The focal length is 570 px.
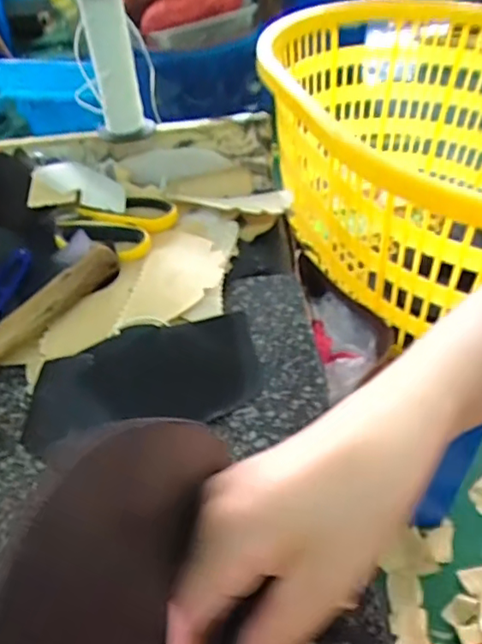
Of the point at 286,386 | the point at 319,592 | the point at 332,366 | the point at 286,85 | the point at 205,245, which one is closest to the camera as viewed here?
the point at 319,592

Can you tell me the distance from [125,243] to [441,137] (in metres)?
0.776

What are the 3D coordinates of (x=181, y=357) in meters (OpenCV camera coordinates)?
(-0.044, 0.026, 0.424)

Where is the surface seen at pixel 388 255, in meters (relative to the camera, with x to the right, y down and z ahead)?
(0.151, -0.069, 0.590)

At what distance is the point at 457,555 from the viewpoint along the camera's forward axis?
107.3cm

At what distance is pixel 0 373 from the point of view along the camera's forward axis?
455 mm

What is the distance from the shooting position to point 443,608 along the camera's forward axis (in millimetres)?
1013

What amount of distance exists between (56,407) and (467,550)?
3.117 ft

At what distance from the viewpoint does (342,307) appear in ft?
2.007

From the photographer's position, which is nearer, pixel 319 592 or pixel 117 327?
pixel 319 592

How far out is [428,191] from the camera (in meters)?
0.479

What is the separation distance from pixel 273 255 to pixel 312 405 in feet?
0.624

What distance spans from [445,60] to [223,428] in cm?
104.4

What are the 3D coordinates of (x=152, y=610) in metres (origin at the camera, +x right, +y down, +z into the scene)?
(-0.032, 0.104, 0.208)

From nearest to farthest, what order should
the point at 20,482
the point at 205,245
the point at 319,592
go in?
the point at 319,592 → the point at 20,482 → the point at 205,245

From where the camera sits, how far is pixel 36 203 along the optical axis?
0.550 meters

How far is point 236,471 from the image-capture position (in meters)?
0.231

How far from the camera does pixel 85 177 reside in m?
0.584

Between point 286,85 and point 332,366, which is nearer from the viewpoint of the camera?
point 332,366

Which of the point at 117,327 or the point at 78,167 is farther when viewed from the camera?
the point at 78,167

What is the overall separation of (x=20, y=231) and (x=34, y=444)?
227 millimetres

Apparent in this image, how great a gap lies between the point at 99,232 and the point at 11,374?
15.3 centimetres

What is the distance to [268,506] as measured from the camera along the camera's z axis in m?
0.206
